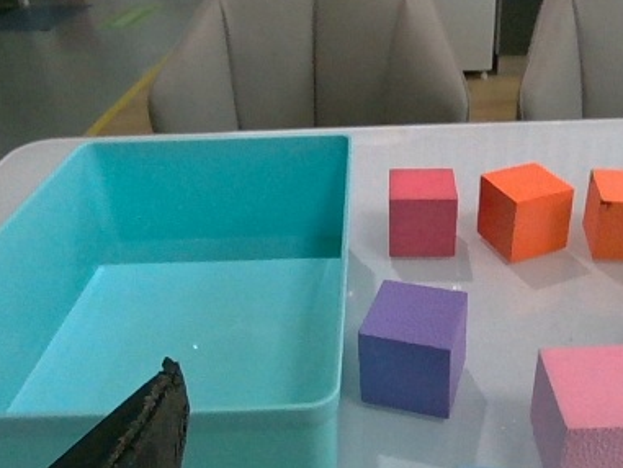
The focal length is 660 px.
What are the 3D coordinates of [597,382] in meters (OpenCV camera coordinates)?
(0.159, 0.082, 0.349)

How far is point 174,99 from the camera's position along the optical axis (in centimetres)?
100.4

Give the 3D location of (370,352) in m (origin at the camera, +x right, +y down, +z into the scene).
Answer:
(0.037, 0.074, 0.408)

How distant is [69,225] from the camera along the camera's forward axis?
55.7cm

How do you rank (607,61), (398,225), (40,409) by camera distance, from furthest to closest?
(607,61)
(398,225)
(40,409)

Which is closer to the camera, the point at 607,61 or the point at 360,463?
the point at 360,463

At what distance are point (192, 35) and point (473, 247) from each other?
2.083ft

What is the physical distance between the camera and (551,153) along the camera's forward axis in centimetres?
75.4

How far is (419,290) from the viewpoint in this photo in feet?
1.426

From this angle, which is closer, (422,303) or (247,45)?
(422,303)

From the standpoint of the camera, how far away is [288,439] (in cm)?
31.1

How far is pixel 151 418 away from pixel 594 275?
0.522m

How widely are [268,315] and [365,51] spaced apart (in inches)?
23.96

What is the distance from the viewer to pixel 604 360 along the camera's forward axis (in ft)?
1.185

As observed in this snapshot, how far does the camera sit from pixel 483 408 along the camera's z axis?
0.427 meters

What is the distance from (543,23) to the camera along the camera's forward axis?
0.981 metres

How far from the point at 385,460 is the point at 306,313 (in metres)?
0.159

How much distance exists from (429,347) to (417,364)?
0.016 metres

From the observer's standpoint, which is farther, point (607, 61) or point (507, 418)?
point (607, 61)

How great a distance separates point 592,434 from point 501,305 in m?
0.200

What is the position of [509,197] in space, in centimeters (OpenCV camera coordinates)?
(16.7, -3.1, 53.8)

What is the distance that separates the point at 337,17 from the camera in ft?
3.383

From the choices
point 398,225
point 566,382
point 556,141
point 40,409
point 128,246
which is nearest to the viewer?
point 566,382
